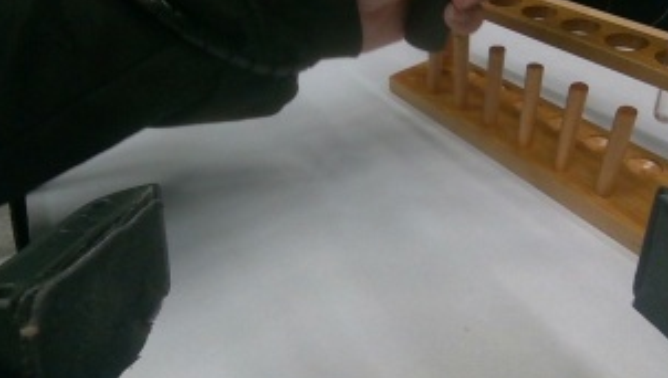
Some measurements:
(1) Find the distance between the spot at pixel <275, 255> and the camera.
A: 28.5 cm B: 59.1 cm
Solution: A
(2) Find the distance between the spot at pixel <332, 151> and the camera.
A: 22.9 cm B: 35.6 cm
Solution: B
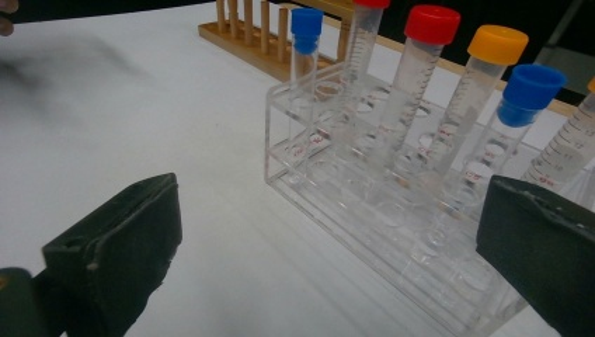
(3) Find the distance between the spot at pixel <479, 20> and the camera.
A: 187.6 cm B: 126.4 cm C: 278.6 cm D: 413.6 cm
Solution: A
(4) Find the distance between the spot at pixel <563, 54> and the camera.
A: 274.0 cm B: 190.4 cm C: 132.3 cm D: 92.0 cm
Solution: C
